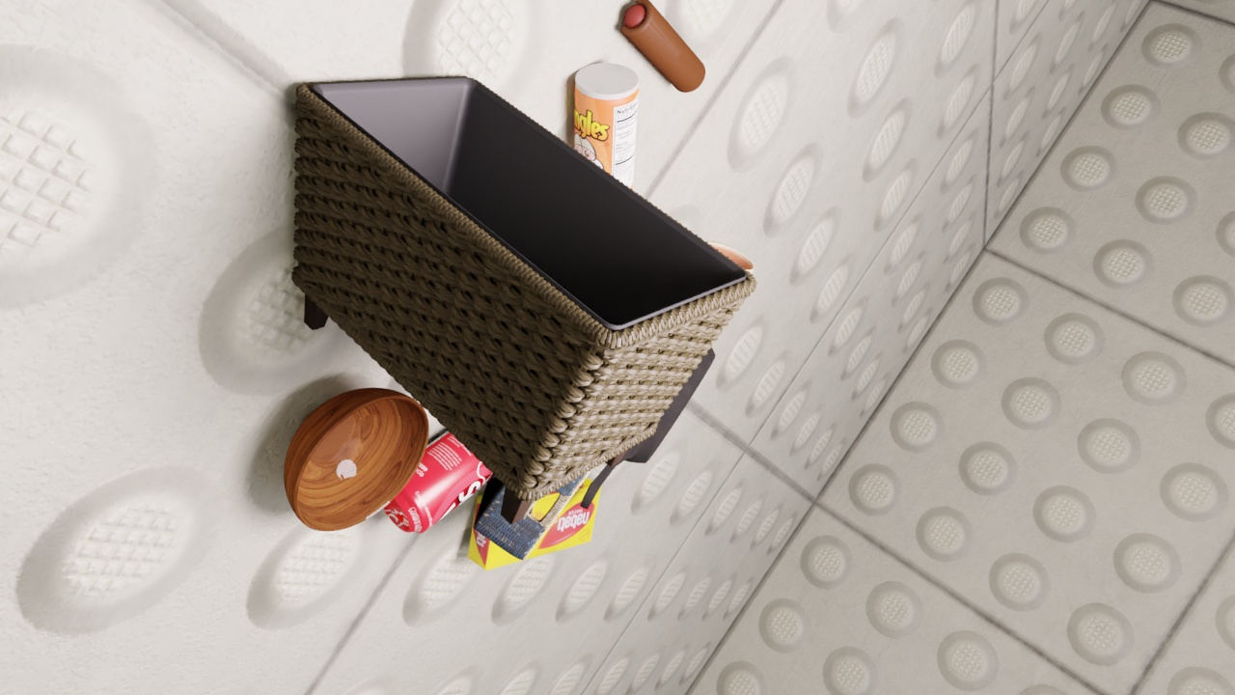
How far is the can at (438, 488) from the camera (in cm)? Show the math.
Opposite edges: (396, 526), (470, 451)
Real size ≈ 11.7 cm
Size in the image = sqrt((470 - 396)^2 + (526 - 451)^2) = 105 px
Focal length ≈ 890 px
Depth = focal length * real size / size in the image = 890 * 11.7 / 105 = 99.2 cm
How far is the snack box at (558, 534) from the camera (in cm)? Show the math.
Opposite edges: (469, 535), (596, 515)
Real size ≈ 17.6 cm
Size in the image = sqrt((596 - 469)^2 + (535 - 515)^2) = 129 px
Depth = focal length * real size / size in the image = 890 * 17.6 / 129 = 121.4 cm
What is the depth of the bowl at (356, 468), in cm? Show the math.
Opposite edges: (285, 458), (421, 458)
Real size ≈ 12.8 cm
Size in the image = 421 - 285 = 136 px
Depth = focal length * real size / size in the image = 890 * 12.8 / 136 = 83.8 cm
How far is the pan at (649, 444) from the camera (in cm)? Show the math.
Opposite edges: (715, 355), (580, 506)
Real size ≈ 29.4 cm
Size in the image = sqrt((715 - 580)^2 + (506 - 355)^2) = 203 px
Depth = focal length * real size / size in the image = 890 * 29.4 / 203 = 128.9 cm
